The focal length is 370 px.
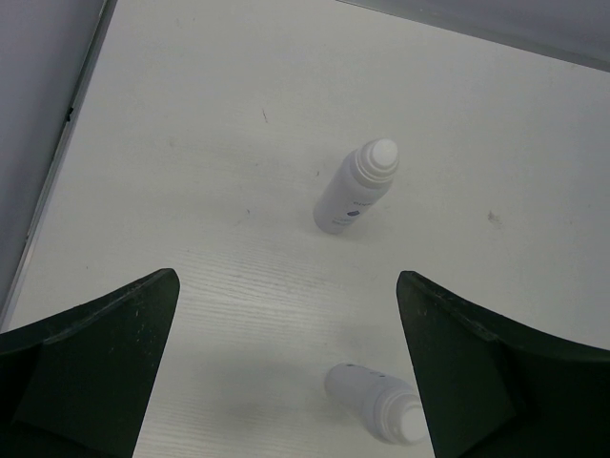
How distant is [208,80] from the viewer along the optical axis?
0.429m

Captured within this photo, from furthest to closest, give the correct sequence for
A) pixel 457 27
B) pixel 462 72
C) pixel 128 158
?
pixel 457 27
pixel 462 72
pixel 128 158

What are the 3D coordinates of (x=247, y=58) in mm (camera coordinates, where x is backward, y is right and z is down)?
(-445, -65, -212)

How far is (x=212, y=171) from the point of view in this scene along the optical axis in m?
0.402

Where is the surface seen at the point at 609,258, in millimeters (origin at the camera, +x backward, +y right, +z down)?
(-452, 379, 28)

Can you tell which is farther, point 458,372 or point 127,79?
point 127,79

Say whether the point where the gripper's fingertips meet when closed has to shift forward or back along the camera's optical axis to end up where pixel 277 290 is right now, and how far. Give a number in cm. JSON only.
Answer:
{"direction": "forward", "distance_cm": 23.1}

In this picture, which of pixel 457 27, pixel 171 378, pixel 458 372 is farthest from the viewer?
pixel 457 27

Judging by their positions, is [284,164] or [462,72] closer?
[284,164]

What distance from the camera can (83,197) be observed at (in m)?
0.374

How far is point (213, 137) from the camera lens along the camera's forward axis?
412 millimetres

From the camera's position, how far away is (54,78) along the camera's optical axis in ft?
1.309

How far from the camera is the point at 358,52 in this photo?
0.473 metres

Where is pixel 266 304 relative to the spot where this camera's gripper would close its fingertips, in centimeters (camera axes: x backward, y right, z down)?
(-22.5, -2.9, 5.3)

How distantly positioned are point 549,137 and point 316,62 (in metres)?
0.321

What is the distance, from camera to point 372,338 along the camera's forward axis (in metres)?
0.383

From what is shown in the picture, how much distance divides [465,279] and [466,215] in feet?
0.250

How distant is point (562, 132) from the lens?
1.612ft

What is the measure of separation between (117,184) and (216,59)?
0.188 m

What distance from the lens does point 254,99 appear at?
432 millimetres

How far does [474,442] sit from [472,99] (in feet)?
1.605

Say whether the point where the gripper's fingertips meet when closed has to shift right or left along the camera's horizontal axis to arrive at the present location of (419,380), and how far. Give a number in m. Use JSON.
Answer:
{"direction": "right", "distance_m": 0.045}

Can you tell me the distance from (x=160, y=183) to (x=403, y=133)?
28.8 centimetres

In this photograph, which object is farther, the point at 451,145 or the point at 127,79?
the point at 451,145

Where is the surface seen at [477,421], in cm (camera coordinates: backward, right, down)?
(-8.5, 4.1, 4.3)

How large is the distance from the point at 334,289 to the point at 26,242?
315 mm

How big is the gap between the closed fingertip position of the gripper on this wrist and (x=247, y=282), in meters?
0.235
